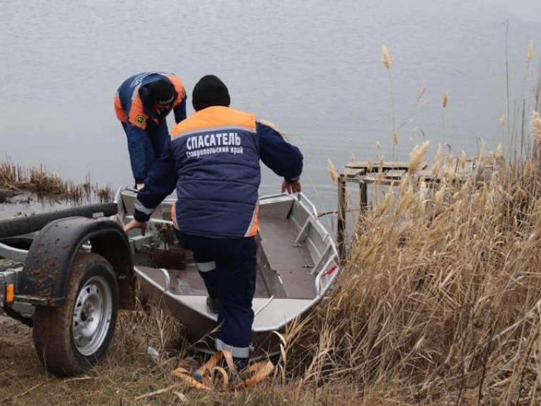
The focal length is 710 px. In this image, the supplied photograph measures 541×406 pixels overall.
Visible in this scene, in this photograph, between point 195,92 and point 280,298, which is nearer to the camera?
point 195,92

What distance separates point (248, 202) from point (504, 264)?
177cm

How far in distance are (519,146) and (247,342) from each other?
343 cm

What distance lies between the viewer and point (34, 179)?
11576 mm

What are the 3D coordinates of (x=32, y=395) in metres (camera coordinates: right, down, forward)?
(-1.30, 1.05, 3.84)

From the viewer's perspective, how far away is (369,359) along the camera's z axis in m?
4.84

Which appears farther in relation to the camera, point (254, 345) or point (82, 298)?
point (254, 345)

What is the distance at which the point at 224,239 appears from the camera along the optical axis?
4.28m

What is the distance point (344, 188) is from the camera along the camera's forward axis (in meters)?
9.70

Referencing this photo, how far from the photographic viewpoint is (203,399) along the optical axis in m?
3.80

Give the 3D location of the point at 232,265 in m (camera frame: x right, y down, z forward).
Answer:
(-0.24, 0.39, 4.42)

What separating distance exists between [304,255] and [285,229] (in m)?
0.84

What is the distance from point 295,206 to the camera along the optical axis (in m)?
8.03

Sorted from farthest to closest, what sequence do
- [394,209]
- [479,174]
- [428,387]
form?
[479,174]
[394,209]
[428,387]

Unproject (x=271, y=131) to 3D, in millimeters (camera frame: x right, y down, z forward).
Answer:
(5, -473, 4645)

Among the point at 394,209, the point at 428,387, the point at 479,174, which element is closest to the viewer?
the point at 428,387

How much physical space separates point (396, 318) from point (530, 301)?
2.80 ft

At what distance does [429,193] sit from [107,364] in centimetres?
485

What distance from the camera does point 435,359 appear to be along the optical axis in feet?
15.4

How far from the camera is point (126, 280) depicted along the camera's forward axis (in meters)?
4.70

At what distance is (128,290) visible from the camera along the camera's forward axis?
4.70m

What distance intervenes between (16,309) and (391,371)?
228cm

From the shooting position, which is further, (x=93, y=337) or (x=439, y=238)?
(x=439, y=238)
